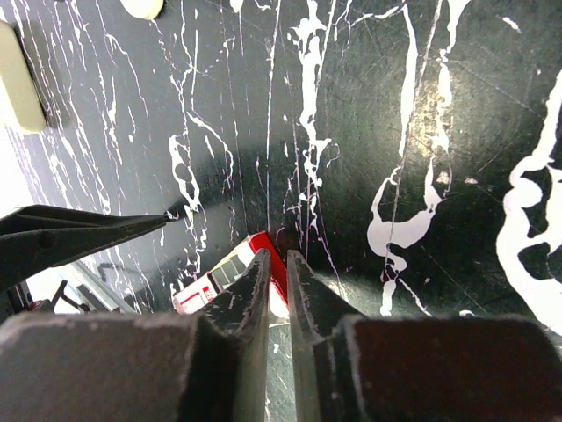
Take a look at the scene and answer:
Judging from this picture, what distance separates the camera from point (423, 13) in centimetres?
8.5

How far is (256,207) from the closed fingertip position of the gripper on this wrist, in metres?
0.027

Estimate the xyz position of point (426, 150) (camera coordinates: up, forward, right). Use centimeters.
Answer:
(1.8, 9.7, 4.0)

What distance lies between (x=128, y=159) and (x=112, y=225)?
59mm

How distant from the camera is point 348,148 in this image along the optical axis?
11.4 cm

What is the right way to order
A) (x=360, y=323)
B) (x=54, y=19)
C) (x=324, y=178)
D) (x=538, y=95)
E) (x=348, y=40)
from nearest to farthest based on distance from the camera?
1. (x=360, y=323)
2. (x=538, y=95)
3. (x=348, y=40)
4. (x=324, y=178)
5. (x=54, y=19)

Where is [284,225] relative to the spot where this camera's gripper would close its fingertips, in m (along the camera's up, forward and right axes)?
(0.015, 0.001, 0.002)

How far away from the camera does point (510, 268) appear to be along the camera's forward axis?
0.091 meters

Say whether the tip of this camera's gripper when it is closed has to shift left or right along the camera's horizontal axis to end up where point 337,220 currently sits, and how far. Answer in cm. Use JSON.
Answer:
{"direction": "right", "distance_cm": 2.2}

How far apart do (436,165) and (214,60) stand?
102 millimetres

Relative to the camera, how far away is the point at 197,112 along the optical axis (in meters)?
0.167

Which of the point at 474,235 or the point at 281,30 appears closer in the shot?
the point at 474,235

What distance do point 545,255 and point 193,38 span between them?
5.98 inches

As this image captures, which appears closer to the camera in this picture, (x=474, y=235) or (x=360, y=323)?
(x=360, y=323)

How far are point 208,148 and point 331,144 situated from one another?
0.247 ft

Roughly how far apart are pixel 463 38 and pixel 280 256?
109 mm

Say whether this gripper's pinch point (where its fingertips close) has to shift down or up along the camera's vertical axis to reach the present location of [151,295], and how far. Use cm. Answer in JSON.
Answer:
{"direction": "down", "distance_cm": 5.5}

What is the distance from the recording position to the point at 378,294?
126 millimetres

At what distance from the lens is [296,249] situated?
0.150 meters

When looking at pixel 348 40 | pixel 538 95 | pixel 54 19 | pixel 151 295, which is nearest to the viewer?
pixel 538 95

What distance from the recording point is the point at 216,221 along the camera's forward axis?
0.189 meters

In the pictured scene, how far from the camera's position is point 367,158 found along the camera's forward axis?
0.363ft

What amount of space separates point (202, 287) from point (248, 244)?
0.058 m

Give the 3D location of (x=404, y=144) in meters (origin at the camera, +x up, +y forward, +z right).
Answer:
(0.020, 0.100, 0.035)

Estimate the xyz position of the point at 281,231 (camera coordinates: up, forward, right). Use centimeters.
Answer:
(-0.7, 15.3, -0.1)

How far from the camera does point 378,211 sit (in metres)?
0.114

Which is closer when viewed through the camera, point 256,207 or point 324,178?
point 324,178
